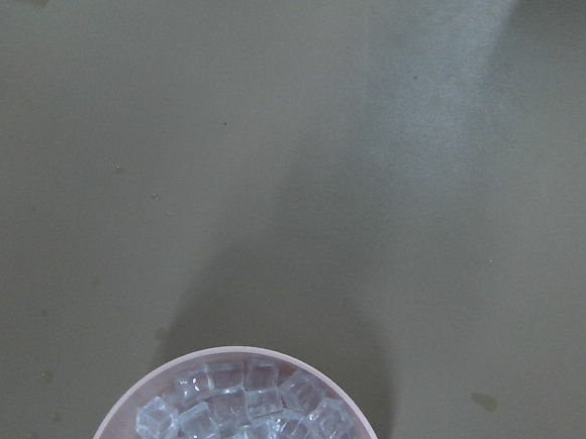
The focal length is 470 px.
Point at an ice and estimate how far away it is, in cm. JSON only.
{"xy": [156, 418], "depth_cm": 33.1}
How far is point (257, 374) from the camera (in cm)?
33.9
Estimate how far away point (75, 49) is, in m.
0.432
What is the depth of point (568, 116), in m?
0.412
